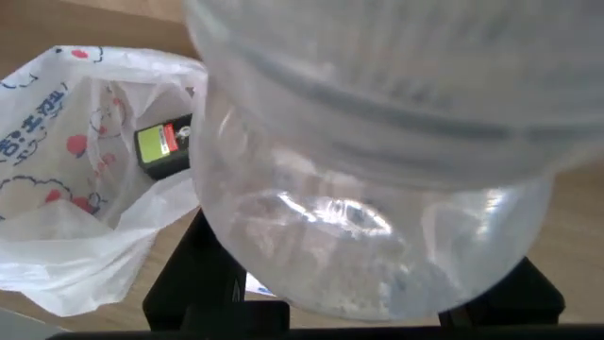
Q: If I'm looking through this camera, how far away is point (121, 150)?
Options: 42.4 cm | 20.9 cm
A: 42.4 cm
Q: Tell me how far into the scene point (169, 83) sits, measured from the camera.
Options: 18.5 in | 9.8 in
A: 18.5 in
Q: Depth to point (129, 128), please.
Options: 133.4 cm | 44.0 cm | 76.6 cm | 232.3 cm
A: 44.0 cm
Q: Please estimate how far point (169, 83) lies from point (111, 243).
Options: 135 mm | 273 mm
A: 273 mm
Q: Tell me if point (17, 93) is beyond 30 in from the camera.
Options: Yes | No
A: No
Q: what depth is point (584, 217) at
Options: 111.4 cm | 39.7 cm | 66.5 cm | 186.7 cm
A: 39.7 cm
